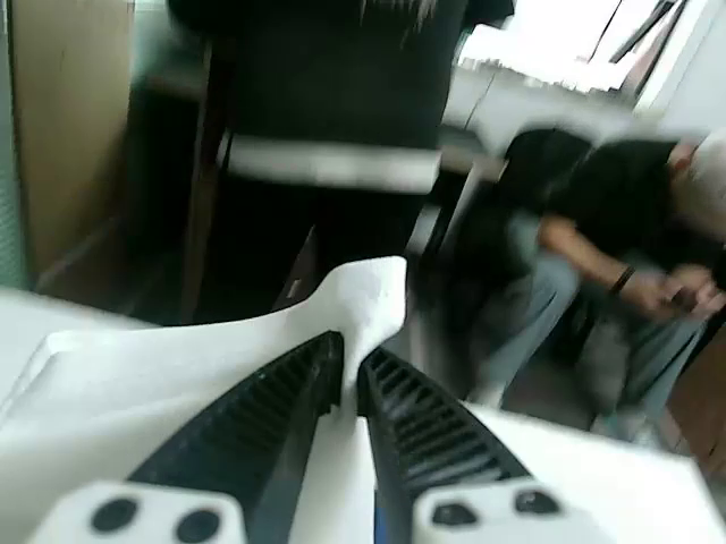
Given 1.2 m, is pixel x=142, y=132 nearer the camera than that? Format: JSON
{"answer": false}
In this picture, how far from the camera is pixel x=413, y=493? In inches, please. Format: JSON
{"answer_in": 3.2}
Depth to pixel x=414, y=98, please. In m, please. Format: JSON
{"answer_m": 0.790}
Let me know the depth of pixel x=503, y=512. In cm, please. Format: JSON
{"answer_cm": 7.3}
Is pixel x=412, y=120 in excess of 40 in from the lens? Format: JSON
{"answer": false}
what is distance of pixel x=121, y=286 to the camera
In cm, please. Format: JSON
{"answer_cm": 170.9}
